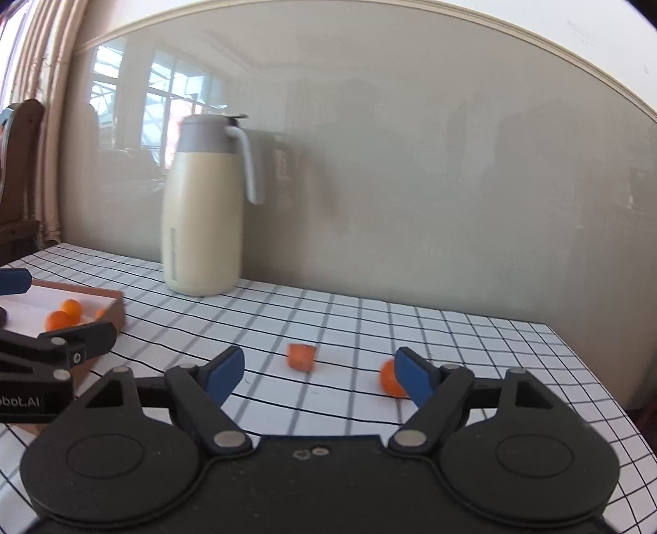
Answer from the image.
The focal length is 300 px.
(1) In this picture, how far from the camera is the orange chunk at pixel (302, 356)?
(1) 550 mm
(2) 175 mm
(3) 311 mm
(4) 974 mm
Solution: 3
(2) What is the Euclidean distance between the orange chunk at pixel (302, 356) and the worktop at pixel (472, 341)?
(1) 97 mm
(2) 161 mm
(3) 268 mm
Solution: 3
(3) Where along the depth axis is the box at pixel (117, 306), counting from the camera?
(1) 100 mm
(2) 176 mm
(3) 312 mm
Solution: 3
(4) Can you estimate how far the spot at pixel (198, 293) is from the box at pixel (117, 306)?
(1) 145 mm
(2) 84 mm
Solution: 1
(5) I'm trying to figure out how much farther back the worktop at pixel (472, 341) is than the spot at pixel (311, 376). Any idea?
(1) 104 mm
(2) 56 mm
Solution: 1
